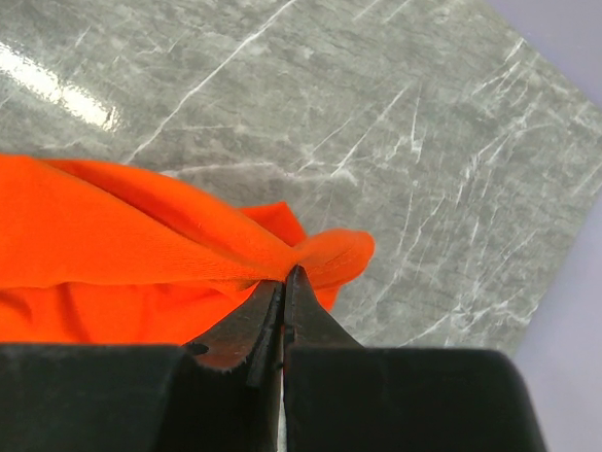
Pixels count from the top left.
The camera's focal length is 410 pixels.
Operator: Determine the distance from pixel [588, 165] to the t-shirt located at [87, 237]. Give it in centimetres.
Robot: 45.4
Operator: Find out if the t-shirt located at [87, 237] is farther than 10 cm from the camera
Robot: yes
Operator: What's the distance from my viewpoint to pixel [518, 22] (centimetres)?
Robot: 35.6
Operator: Quick sanity check: pixel [252, 0] more than 40 cm out from the camera?
Robot: no
Operator: how far pixel [282, 14] from pixel [157, 167]
Give it in centimetres.
Robot: 14.8
Operator: Estimate the distance between the camera and pixel [451, 425]. Give it in centimetres.
Robot: 3.0
